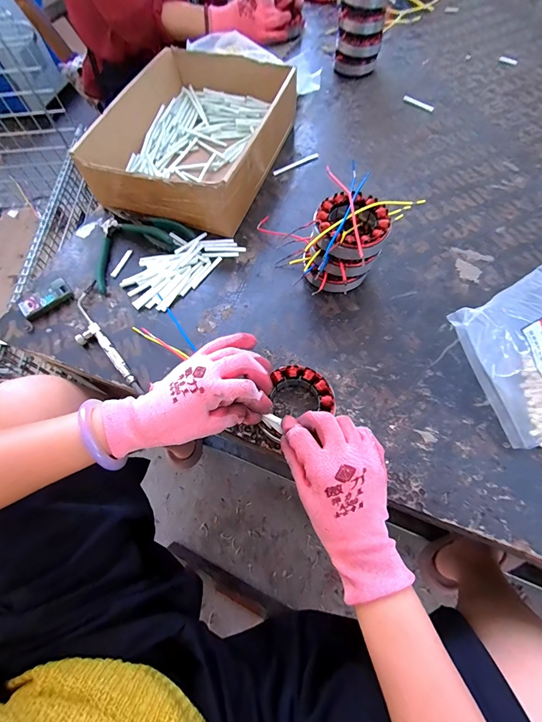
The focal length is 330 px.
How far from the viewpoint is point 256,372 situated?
1.046ft

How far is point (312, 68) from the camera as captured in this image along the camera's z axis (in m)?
0.659

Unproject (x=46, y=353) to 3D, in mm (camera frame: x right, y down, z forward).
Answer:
(-291, -10, 425)

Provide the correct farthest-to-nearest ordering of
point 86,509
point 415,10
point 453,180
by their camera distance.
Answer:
point 415,10 → point 453,180 → point 86,509

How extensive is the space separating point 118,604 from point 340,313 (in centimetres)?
42.4

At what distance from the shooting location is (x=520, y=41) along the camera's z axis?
700 millimetres

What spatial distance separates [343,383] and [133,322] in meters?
0.288

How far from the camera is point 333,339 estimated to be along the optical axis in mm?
421

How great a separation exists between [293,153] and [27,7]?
0.943 metres

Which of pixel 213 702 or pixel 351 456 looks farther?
pixel 213 702

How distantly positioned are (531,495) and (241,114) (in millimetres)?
710

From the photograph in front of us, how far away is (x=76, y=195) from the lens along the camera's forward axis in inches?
36.75

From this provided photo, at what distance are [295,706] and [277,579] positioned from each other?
19.56 inches

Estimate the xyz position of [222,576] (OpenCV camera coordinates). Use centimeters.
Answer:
(-11.6, 52.1, 79.4)

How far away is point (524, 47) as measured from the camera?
68.9 cm

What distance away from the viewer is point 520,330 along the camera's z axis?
0.353 m

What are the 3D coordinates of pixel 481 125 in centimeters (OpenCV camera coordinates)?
(37.9, -42.5, 59.1)

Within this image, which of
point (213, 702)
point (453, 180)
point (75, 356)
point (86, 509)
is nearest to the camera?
point (213, 702)

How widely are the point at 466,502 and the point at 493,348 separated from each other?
159 millimetres

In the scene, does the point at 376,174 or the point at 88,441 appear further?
the point at 376,174

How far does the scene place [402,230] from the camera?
49.2cm

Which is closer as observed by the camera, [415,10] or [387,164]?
[387,164]

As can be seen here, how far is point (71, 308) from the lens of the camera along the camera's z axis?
0.458 m
